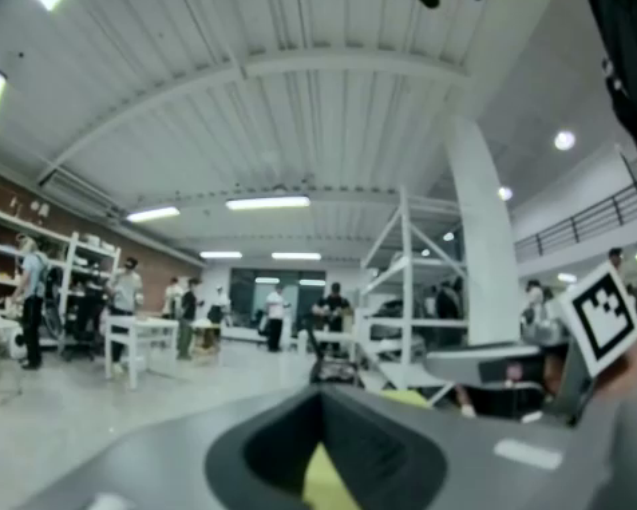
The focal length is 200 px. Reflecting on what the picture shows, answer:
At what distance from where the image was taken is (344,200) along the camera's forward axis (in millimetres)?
2910

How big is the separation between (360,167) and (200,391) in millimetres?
3420

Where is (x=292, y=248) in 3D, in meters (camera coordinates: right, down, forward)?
(-0.645, -0.173, 4.990)

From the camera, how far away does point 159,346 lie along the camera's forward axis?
3248 mm

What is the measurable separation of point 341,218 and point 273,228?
154.4 centimetres

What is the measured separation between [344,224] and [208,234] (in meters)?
3.365

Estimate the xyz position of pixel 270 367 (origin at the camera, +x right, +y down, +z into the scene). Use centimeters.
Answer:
(-87.6, 203.2, 324.2)

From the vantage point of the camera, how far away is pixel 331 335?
2615 mm

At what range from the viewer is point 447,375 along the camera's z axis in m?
0.142

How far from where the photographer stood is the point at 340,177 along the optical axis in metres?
2.761

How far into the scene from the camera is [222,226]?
4366 millimetres

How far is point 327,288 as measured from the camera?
5233 mm

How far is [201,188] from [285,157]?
5.045 feet

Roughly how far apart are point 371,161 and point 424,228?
1.191 metres

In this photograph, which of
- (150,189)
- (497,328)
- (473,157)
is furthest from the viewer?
(150,189)

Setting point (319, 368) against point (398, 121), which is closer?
point (319, 368)

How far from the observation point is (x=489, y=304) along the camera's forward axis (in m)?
0.945

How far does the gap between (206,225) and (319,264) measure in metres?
2.933

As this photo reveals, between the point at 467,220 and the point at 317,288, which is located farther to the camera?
the point at 317,288

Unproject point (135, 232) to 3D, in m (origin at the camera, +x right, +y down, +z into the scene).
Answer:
(-4.091, -0.665, 3.661)

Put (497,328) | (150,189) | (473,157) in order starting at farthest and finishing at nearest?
(150,189)
(473,157)
(497,328)

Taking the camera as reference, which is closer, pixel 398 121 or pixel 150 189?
pixel 398 121

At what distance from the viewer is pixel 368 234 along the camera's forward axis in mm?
4544
